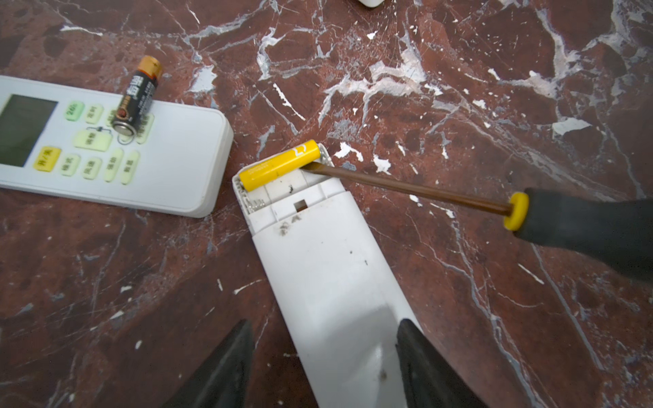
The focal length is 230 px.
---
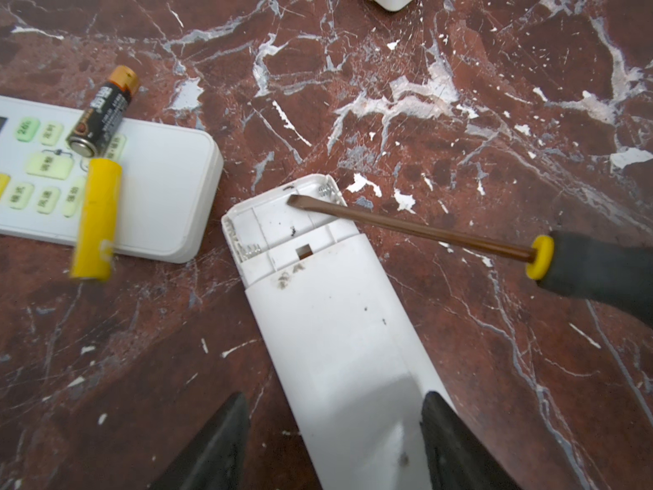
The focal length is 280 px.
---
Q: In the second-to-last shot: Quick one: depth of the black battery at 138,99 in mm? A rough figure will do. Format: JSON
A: {"estimate_mm": 112}
